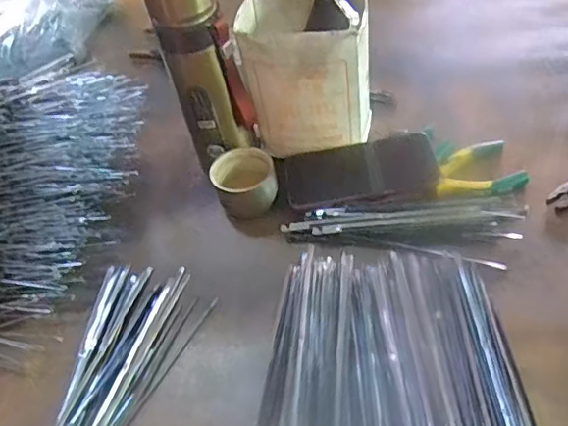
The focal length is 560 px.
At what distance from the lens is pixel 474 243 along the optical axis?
51.0 cm

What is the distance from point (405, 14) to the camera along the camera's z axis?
0.805 meters

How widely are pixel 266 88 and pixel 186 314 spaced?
0.231m

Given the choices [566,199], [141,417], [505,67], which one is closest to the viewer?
[141,417]

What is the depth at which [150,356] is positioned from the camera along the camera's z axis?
48.9cm

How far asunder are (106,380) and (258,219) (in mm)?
207

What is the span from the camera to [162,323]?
0.513 metres

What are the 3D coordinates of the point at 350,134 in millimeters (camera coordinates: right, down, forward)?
(72, -83, 592)

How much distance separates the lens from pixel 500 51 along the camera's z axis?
2.342 ft

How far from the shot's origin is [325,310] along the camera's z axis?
0.470 meters

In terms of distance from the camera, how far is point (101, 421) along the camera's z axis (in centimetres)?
45.5

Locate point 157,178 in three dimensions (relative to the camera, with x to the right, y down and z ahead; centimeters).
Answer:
(-14.0, -3.9, 63.7)

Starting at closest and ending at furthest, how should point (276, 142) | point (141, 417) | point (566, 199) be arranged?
point (141, 417) → point (566, 199) → point (276, 142)

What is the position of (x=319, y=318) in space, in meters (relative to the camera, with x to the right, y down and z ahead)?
(0.030, 0.088, 0.466)

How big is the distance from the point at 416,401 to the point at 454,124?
0.349m

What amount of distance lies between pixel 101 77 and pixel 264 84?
212mm

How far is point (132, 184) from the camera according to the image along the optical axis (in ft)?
2.067

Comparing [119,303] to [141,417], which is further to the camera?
[119,303]

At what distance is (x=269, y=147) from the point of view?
62.0cm

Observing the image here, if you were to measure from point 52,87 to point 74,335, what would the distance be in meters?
0.260

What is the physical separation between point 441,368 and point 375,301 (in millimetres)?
82

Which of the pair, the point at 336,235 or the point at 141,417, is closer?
the point at 141,417
